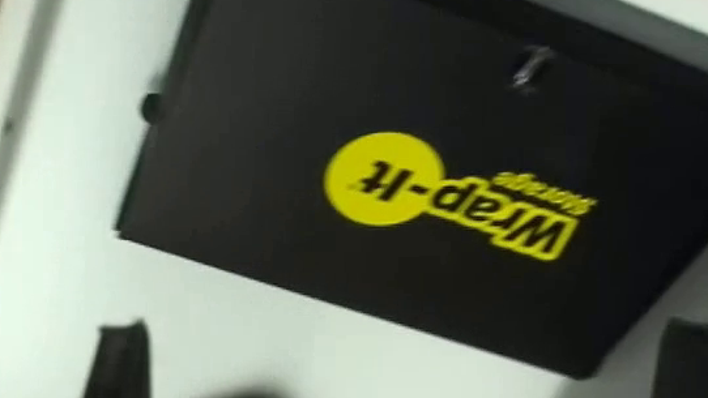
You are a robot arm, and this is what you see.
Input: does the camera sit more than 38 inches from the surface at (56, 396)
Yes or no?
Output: no
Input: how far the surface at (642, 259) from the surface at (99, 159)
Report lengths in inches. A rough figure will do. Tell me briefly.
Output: 10 inches
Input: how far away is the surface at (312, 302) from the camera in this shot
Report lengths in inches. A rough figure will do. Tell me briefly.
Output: 19 inches from the camera.
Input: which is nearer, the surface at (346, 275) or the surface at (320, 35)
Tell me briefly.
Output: Pretty sure it's the surface at (320, 35).
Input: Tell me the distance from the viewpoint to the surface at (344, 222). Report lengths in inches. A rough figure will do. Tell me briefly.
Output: Looks like 17 inches.
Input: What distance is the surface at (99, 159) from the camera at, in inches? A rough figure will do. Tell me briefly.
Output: Roughly 17 inches from the viewpoint.
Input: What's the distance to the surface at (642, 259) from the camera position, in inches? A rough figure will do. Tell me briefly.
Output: It's roughly 18 inches from the lens.
